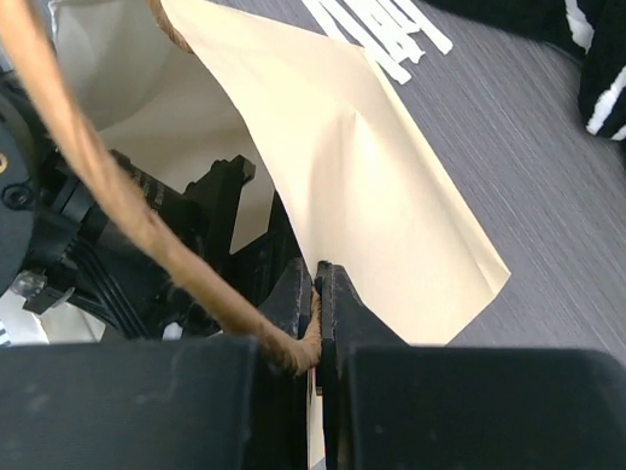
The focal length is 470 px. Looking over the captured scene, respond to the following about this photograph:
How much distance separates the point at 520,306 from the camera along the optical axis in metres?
0.419

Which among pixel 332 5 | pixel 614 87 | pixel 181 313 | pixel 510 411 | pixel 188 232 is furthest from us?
pixel 332 5

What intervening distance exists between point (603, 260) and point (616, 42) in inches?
7.49

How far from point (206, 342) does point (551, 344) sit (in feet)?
1.469

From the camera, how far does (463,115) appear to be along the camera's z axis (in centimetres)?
44.1

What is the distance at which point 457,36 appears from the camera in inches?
17.78

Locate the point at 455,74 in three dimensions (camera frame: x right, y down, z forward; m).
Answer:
(0.138, -0.155, 0.446)

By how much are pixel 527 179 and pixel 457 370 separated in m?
0.448

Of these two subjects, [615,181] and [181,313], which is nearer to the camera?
[181,313]

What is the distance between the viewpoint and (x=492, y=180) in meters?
0.433

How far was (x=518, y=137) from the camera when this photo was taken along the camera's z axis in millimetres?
440

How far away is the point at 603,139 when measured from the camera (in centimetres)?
44.2

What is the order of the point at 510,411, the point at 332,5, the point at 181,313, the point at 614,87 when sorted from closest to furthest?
the point at 510,411 → the point at 181,313 → the point at 614,87 → the point at 332,5

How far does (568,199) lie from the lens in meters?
0.433

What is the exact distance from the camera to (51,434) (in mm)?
32

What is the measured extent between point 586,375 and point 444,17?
0.489 metres

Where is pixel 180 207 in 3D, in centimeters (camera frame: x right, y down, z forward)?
(-5.1, -1.1, 18.4)

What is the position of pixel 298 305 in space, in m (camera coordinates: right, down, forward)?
(-0.003, 0.015, 0.106)

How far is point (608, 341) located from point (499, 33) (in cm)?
30.9

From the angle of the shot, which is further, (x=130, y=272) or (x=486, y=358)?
(x=130, y=272)

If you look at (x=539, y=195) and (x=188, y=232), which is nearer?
(x=188, y=232)

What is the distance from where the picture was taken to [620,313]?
42.0 centimetres

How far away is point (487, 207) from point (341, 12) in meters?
0.232
